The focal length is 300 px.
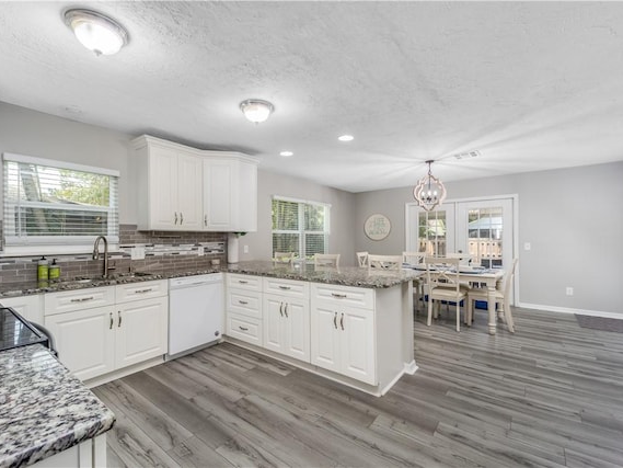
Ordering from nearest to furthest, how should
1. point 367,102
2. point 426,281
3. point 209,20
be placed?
point 209,20, point 367,102, point 426,281

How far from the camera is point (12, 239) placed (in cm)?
241

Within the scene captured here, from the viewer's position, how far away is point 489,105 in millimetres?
2575

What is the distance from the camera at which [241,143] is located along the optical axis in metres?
3.55

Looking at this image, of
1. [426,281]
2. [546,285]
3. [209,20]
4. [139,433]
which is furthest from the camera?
[546,285]

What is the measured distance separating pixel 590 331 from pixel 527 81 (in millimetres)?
3522

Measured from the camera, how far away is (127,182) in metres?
3.14

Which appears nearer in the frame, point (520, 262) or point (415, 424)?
point (415, 424)

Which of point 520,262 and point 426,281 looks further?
point 520,262

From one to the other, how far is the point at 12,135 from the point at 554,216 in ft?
22.9

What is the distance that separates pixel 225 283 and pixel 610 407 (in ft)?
11.4

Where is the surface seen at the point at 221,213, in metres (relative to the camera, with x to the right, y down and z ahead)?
(-1.13, -0.26, 3.69)

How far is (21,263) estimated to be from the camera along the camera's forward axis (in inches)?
95.7

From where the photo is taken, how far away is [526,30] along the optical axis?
1.65 meters

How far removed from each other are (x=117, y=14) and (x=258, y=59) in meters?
0.76

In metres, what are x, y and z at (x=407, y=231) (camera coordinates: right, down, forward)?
(2.03, -0.04, 6.40)

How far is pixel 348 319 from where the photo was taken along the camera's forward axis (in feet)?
8.10

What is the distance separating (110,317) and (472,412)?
9.61 feet

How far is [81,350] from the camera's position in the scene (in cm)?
233

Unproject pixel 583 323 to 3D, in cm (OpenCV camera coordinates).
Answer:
(373, 124, 424)

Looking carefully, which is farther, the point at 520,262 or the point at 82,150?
the point at 520,262

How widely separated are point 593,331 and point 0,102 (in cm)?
673

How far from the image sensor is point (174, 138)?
3316 millimetres
